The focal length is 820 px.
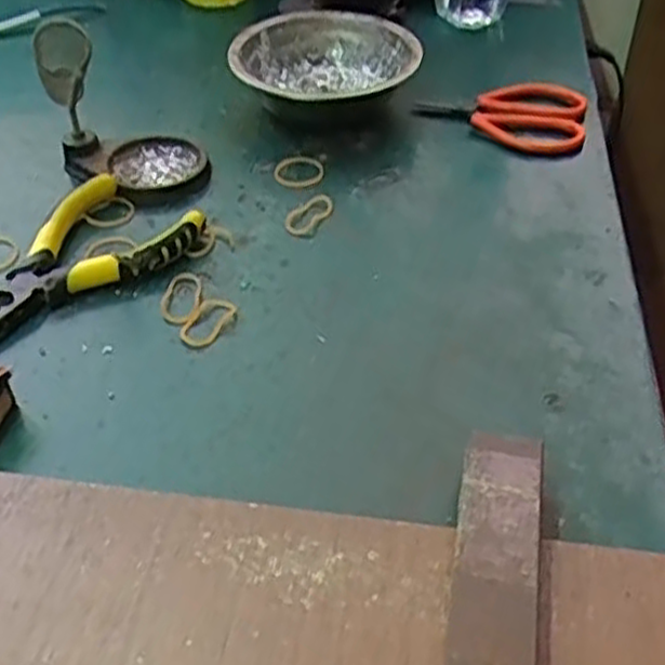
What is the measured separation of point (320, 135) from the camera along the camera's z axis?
21.05 inches

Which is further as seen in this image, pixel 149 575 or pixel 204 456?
pixel 204 456

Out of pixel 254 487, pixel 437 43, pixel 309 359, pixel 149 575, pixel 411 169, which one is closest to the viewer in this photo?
pixel 149 575

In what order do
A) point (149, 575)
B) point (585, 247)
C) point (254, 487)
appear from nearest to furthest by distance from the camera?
1. point (149, 575)
2. point (254, 487)
3. point (585, 247)

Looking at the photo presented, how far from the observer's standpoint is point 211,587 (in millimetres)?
304

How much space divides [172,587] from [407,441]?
0.121 m

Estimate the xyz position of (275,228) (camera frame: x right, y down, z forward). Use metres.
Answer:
(-0.033, -0.060, 0.476)

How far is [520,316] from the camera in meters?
0.420

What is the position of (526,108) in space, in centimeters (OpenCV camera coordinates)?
(12.2, -14.1, 52.5)

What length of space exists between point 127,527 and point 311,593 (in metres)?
0.079

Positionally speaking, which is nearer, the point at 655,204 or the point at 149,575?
the point at 149,575

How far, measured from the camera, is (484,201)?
48.4cm

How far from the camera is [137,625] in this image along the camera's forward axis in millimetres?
293

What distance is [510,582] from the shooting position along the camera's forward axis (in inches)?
11.31

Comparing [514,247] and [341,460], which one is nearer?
[341,460]

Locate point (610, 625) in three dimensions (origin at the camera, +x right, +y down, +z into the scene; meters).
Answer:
(0.099, 0.104, 0.291)

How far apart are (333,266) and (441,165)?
0.114m

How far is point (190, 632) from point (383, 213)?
0.274 metres

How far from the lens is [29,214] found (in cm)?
48.8

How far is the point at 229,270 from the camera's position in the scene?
1.480 feet

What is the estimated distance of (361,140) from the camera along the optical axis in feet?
1.760

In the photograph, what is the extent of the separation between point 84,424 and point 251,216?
0.558 ft

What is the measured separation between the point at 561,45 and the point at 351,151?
0.210 m
